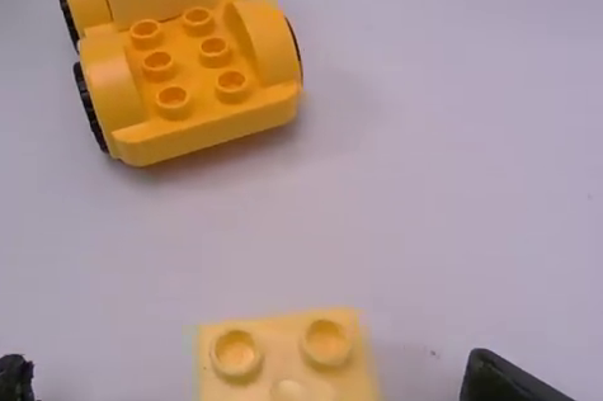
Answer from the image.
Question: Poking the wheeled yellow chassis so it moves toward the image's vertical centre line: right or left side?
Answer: left

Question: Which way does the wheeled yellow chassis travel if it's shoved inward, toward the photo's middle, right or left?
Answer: right

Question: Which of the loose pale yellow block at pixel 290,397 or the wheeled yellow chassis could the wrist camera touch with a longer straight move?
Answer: the wheeled yellow chassis

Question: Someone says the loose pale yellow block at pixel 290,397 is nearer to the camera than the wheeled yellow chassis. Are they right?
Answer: yes

